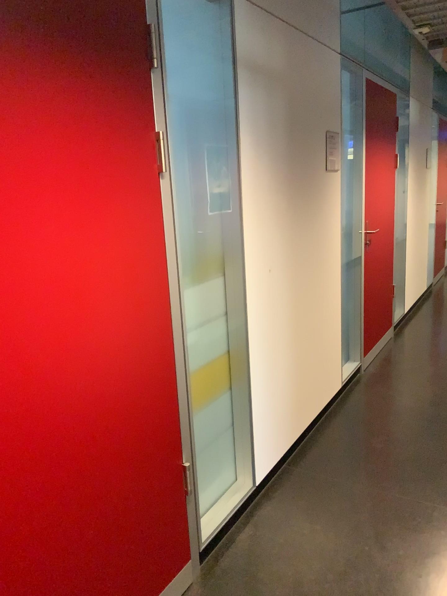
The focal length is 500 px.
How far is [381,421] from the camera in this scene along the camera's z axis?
297cm

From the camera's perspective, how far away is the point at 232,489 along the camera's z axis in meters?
2.25

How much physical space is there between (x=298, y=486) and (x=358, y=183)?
2.05 meters

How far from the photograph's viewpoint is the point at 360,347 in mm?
3686

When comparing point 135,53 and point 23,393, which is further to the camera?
point 135,53

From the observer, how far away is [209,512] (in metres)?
2.05

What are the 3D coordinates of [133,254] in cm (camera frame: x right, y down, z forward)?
(-27, -11, 148)

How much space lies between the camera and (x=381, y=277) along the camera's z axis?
3975 millimetres

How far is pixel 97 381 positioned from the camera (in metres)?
1.39

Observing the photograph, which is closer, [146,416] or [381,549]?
[146,416]

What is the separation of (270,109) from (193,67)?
41 cm

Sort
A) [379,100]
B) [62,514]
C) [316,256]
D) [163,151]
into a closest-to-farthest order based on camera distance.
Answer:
[62,514] < [163,151] < [316,256] < [379,100]

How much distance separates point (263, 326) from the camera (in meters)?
2.25

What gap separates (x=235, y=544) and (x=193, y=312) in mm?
972

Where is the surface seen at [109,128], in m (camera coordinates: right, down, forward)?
(-0.31, -0.45, 1.36)

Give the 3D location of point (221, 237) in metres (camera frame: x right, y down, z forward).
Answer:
(-0.01, -0.22, 2.06)

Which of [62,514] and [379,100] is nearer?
[62,514]

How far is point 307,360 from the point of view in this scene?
2777mm

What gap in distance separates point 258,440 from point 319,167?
1497 mm

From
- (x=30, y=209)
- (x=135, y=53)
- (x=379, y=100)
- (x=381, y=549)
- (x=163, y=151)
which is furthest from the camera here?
(x=379, y=100)

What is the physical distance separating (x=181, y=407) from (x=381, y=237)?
2.68 metres

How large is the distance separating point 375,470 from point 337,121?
6.45 ft

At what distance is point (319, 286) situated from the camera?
288 centimetres
